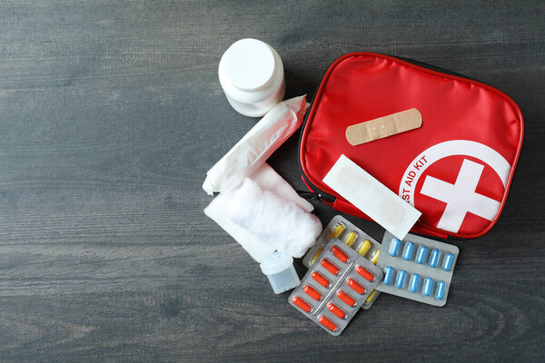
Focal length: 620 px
Width-wise, the red first aid kit bag seen at x=424, y=154 comes in at 0.190 m.
The longest measurement of the cotton roll seen at x=273, y=220 is around 0.087 m.
The span of the cotton roll seen at x=273, y=220 from edge to edge is 0.045 m.
In reality, the blue capsule blister pack seen at x=417, y=268 is 0.074 m wide.
To grasp the blister pack of pill seen at x=335, y=287, the gripper must open about 0.061 m.
The span of the white jar lid seen at x=248, y=63 from edge to edge is 0.045 m.
